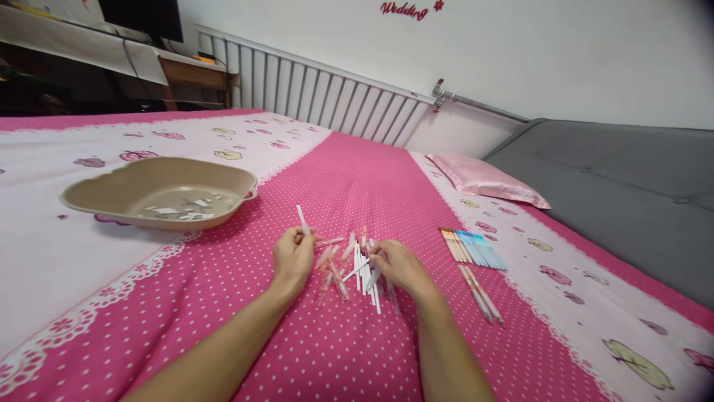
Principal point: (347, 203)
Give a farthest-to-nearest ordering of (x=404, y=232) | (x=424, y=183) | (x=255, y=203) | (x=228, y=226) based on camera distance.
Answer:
1. (x=424, y=183)
2. (x=404, y=232)
3. (x=255, y=203)
4. (x=228, y=226)

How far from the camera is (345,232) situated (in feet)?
1.348

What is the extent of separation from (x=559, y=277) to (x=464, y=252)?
0.308 meters

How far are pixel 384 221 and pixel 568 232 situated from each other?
948mm

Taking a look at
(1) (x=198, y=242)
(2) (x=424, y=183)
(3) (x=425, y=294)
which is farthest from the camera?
(2) (x=424, y=183)

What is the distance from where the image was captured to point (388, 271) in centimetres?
26.9

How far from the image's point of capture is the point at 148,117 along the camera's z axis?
2.201ft

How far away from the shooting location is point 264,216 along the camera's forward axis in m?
0.382

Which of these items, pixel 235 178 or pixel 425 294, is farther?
pixel 235 178

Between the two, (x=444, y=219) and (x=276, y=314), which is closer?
(x=276, y=314)

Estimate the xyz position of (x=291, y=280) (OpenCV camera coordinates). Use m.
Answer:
(-0.068, 0.123, 0.212)

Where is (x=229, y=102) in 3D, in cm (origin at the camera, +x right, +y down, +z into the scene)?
(-102.0, -115.0, 150.5)

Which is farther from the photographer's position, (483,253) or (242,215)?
(483,253)

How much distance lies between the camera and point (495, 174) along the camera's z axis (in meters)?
1.022

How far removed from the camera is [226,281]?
0.251 meters

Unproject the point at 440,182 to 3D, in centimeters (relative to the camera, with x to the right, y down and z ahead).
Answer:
(51.2, -15.5, 98.0)

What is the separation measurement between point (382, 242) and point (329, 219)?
16.3 centimetres

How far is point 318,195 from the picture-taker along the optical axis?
522 mm

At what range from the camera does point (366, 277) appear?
31.7 cm

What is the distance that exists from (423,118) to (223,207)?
170.0 centimetres

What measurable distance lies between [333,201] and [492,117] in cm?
172.9

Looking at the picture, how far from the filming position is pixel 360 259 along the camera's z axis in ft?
1.146

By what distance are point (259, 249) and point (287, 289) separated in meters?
0.134
